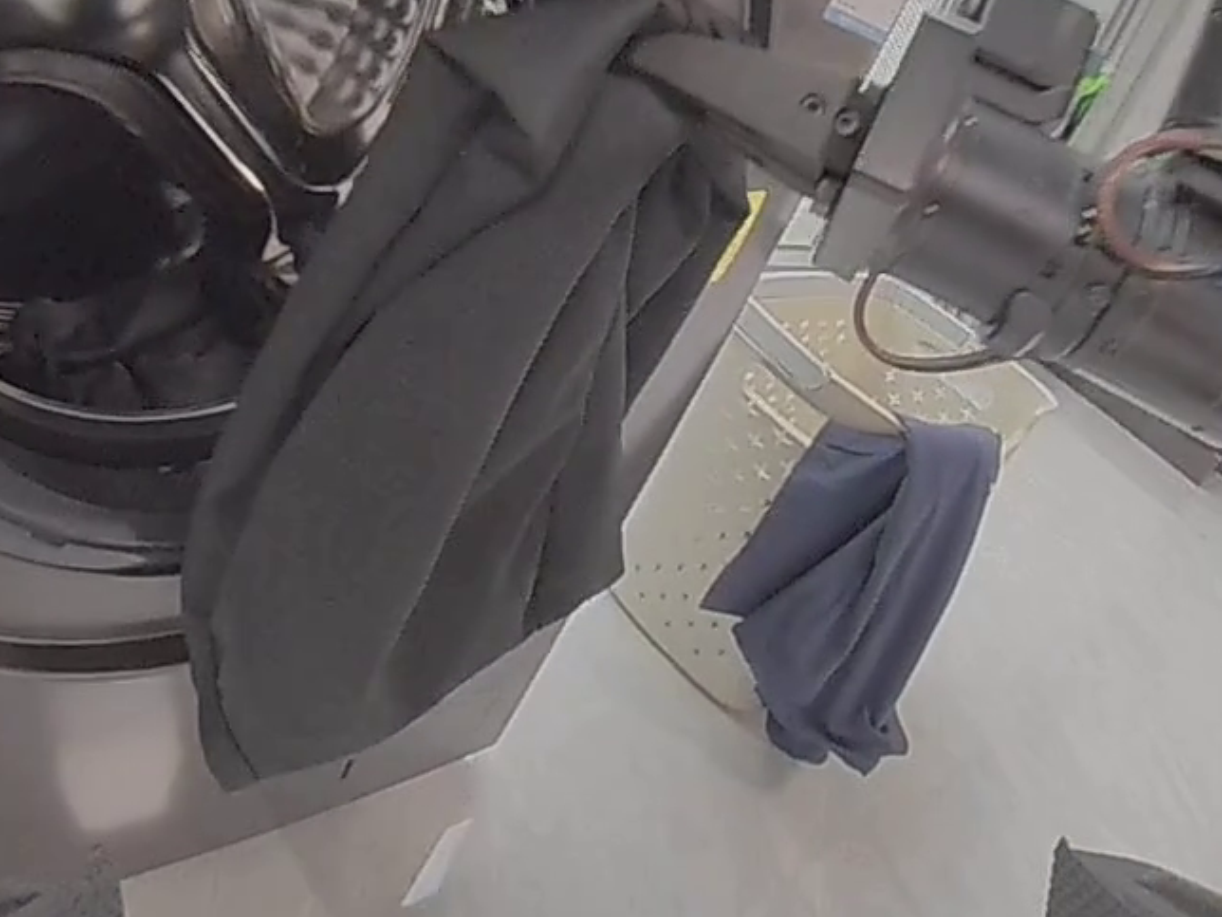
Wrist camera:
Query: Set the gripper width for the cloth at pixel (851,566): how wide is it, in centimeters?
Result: 17.2 centimeters
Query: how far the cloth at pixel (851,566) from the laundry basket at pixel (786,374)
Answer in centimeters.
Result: 16.9 centimeters
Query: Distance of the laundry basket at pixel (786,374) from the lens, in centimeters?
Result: 81.8 centimeters
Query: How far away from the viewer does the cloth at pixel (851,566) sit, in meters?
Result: 0.761 meters
